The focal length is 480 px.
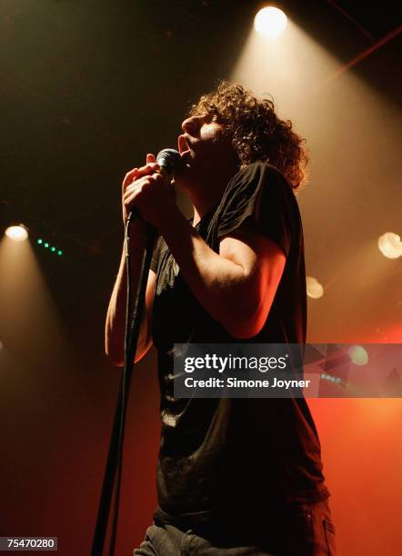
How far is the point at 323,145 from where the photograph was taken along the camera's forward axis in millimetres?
3031

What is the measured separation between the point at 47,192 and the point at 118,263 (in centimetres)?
67

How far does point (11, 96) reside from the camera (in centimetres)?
294

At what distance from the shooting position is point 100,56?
283 centimetres

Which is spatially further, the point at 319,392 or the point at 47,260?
the point at 47,260

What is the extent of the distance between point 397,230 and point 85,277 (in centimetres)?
202

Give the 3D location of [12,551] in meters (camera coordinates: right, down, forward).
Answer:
(-1.07, 1.55, 2.72)

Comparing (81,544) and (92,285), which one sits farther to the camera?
(92,285)

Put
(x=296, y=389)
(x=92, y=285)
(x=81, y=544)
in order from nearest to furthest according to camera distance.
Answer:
1. (x=296, y=389)
2. (x=81, y=544)
3. (x=92, y=285)

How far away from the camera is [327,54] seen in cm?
290

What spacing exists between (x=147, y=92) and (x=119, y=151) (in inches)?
16.6

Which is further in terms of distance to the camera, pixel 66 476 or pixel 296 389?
pixel 66 476

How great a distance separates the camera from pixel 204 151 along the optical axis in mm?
1509

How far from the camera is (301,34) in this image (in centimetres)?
290

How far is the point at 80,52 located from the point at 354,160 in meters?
1.78

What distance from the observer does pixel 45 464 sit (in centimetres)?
284

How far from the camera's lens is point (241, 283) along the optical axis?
97 centimetres

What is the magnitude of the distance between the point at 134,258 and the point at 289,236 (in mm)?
437

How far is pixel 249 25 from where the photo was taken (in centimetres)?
285

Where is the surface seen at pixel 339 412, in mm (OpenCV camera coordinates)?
(779, 754, 2695)

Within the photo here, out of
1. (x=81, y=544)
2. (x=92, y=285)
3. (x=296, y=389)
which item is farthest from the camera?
(x=92, y=285)

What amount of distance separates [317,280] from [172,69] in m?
1.58

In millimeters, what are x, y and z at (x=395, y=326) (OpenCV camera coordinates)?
(1135, 284, 2805)
